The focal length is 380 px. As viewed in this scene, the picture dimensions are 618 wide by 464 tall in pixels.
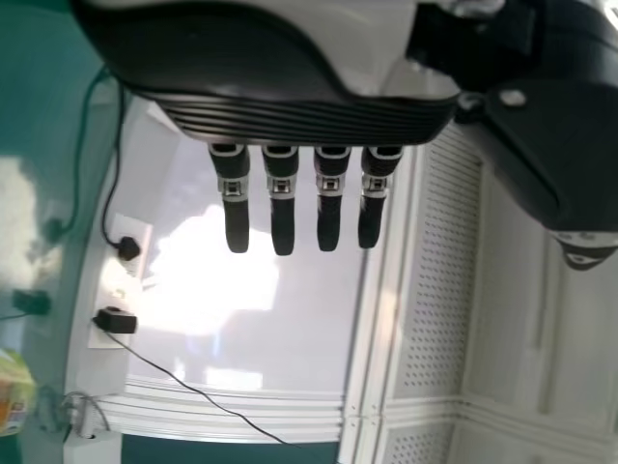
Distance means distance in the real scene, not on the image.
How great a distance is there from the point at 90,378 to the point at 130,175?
27.0cm

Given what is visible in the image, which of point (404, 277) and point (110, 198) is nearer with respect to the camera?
point (110, 198)

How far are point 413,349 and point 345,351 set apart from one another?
16.9 centimetres

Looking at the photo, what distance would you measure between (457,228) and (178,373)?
2.119ft

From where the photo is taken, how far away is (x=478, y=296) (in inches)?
33.41

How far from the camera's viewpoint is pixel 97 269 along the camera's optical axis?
1.371 feet

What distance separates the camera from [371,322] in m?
0.68

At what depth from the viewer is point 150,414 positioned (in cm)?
48.7

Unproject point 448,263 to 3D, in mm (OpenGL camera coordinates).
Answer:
(294, -94, -798)

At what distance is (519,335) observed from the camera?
0.74 m

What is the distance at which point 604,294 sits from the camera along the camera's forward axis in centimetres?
59.3

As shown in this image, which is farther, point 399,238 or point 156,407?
point 399,238

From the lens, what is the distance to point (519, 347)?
0.73 metres

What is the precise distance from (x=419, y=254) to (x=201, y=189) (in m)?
0.45

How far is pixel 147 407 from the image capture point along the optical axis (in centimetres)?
48.6

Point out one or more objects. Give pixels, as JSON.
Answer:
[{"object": "yellow packet", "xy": [14, 391]}]

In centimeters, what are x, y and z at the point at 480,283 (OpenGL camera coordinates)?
(39.8, -15.2, -84.9)
